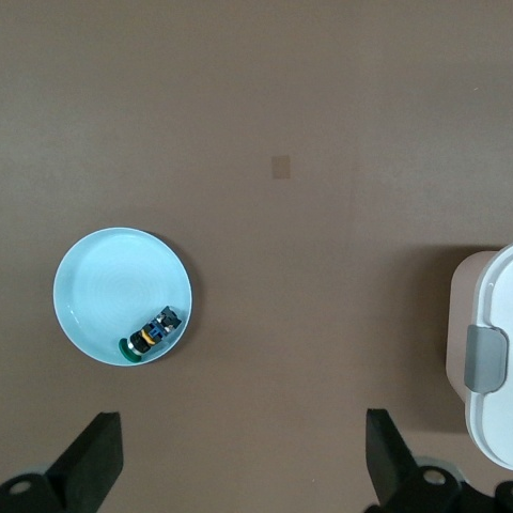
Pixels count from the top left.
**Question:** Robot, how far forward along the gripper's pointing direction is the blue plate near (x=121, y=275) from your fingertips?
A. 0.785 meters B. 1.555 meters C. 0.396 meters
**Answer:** C.

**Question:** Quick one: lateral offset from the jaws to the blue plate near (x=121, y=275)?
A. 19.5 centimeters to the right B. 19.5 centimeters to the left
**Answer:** B.

